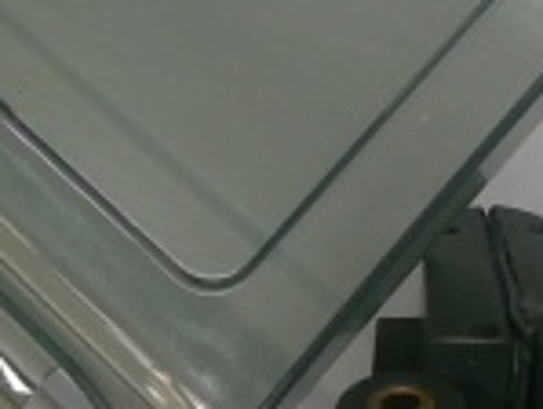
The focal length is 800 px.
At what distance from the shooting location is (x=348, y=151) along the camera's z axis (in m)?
0.10

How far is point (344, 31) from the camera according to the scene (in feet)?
0.38

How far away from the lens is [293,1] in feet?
0.40

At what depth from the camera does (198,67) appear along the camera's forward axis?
119 millimetres

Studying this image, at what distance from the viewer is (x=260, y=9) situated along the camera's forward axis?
12.5cm

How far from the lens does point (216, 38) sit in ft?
0.40
